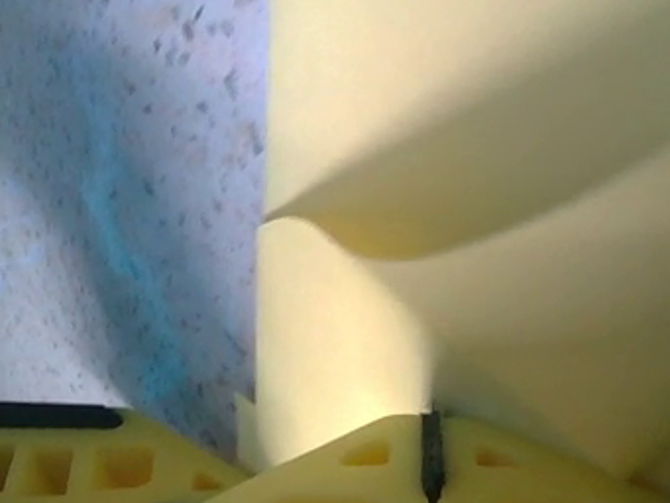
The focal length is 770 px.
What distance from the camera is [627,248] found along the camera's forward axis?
6.3 cm

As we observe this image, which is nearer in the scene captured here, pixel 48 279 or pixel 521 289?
pixel 521 289

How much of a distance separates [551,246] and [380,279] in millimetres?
28

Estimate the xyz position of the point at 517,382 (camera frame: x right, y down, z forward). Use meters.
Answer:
(0.019, 0.013, 0.080)

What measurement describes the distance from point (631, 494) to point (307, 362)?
0.056m

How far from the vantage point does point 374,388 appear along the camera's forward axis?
0.104 meters

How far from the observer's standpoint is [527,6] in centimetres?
6.2

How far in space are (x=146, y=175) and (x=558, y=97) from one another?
9.9cm

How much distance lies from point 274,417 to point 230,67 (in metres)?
0.059

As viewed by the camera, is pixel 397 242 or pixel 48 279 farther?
pixel 48 279

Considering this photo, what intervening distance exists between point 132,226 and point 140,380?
4.6cm

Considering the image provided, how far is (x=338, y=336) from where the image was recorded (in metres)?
0.107

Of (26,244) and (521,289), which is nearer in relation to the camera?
(521,289)

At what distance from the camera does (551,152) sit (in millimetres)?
66

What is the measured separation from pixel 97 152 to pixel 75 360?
3.58 inches

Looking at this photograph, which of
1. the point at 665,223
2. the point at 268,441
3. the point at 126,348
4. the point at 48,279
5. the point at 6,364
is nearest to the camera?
the point at 665,223

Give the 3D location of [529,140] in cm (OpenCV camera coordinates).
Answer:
(1.7, -1.0, 6.7)

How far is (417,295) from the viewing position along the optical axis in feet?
0.291

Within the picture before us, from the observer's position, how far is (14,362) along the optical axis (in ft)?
1.020

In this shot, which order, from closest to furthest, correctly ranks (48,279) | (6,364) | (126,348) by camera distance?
(126,348), (48,279), (6,364)

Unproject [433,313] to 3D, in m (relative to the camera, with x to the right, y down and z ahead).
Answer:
(0.011, 0.007, 0.087)

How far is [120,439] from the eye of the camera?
150 millimetres

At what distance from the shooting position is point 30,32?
0.173 metres
